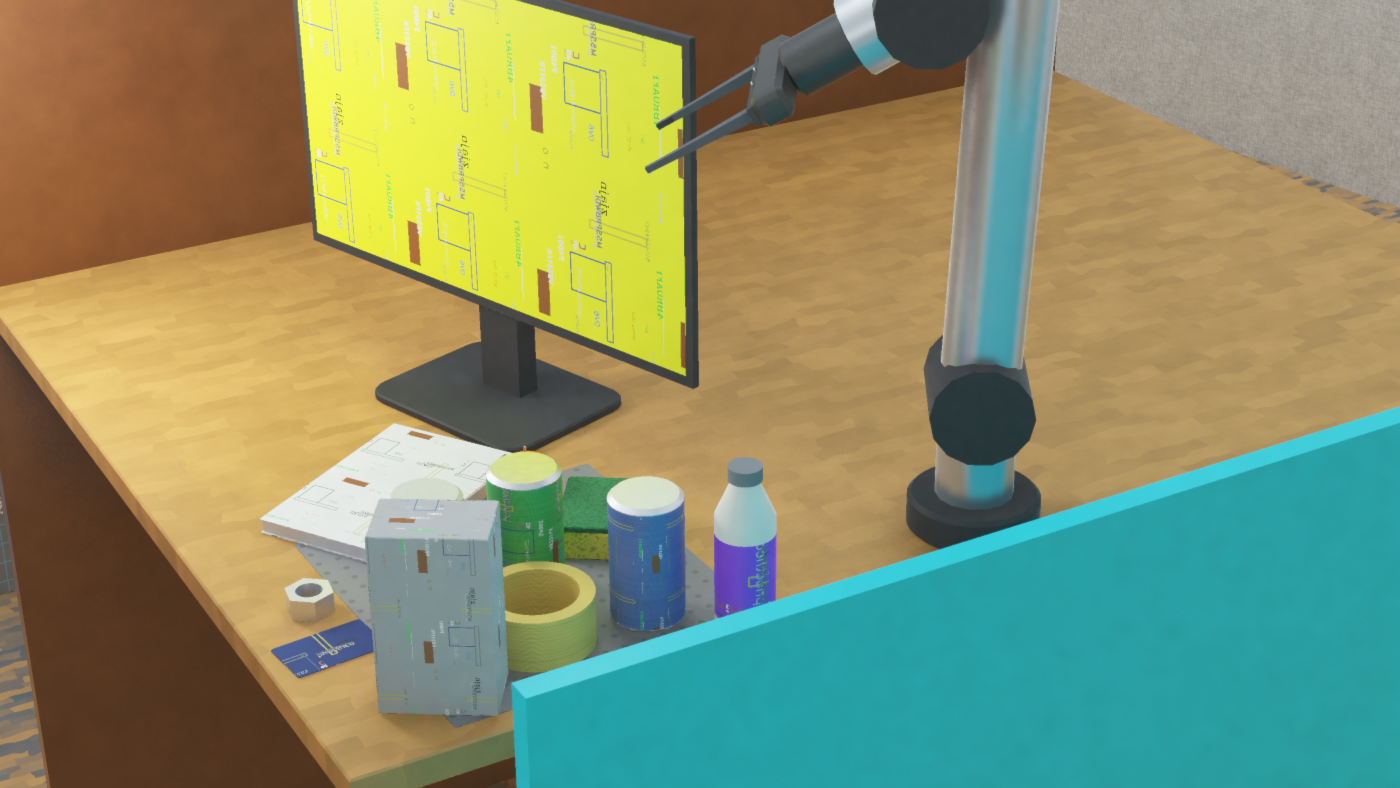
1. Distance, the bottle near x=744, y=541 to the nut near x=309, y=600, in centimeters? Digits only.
39
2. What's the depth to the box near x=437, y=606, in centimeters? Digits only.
191
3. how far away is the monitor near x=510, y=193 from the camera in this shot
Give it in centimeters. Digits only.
234
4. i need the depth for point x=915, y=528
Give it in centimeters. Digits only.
220
